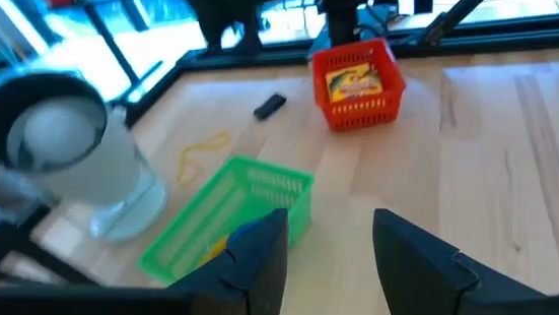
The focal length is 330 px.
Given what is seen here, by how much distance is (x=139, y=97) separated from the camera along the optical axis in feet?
2.171

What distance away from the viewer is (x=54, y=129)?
0.328 meters

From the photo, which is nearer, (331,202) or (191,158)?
(331,202)

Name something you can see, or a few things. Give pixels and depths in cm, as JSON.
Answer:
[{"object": "yellow crayon-type box", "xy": [352, 78], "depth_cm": 49.7}, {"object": "round white cup-like container", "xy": [64, 148], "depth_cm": 33.0}]

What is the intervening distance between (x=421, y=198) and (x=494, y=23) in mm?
371

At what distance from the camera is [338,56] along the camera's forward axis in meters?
0.516

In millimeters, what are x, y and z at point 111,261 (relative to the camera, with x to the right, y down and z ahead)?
(-198, 123, 393)

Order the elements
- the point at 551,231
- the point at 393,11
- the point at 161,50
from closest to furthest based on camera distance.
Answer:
the point at 551,231 → the point at 393,11 → the point at 161,50

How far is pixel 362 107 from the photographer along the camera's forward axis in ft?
1.366

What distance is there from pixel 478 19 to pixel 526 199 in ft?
1.209

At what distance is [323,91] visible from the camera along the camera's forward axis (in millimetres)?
487

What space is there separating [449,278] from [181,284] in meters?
0.050

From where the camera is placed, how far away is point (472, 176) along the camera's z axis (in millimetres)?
339

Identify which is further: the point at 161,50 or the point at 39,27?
the point at 39,27

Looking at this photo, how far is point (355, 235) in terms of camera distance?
328 mm

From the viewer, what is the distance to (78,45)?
3.736m

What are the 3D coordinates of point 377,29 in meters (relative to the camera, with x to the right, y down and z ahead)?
(0.178, -0.230, 0.588)

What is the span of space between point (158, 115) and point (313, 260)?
440mm
